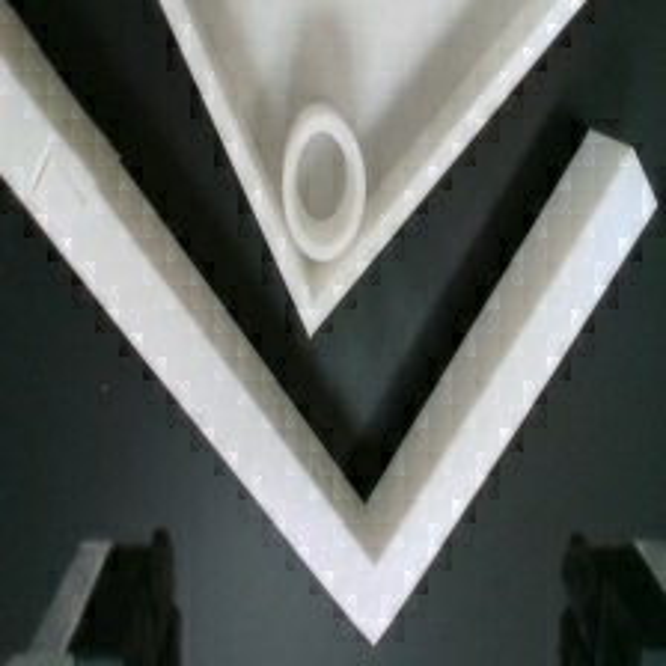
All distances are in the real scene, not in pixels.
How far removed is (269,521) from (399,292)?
0.10 metres

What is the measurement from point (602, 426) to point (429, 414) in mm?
101

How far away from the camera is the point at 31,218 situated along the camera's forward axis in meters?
0.20

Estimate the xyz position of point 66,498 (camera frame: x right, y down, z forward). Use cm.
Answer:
(-13.1, 4.6, 22.8)

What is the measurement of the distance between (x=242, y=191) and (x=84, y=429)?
99 millimetres

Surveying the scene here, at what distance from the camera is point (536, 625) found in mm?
278

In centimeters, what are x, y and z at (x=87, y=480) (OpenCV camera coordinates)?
(-12.1, 4.1, 22.7)

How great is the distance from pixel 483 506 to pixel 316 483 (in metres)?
0.10

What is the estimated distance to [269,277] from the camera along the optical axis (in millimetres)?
216

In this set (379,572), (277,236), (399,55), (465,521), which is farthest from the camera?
(465,521)

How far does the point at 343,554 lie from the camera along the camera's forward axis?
217 millimetres

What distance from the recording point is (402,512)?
21.9 cm

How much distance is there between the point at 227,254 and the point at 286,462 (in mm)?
59

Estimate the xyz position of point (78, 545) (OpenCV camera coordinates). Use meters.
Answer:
(-0.128, 0.061, 0.234)

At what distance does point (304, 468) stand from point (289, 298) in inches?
1.77

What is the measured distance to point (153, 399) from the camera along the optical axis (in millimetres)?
222

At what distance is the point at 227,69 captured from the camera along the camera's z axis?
193mm

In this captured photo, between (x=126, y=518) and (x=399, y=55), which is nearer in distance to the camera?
(x=399, y=55)

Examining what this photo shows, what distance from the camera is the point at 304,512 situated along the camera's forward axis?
210 mm

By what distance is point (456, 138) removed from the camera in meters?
0.18

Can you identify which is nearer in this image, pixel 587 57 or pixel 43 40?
pixel 43 40

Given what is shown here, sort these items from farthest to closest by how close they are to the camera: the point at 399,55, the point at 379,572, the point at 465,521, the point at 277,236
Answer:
the point at 465,521
the point at 379,572
the point at 399,55
the point at 277,236

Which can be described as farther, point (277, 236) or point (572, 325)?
point (572, 325)
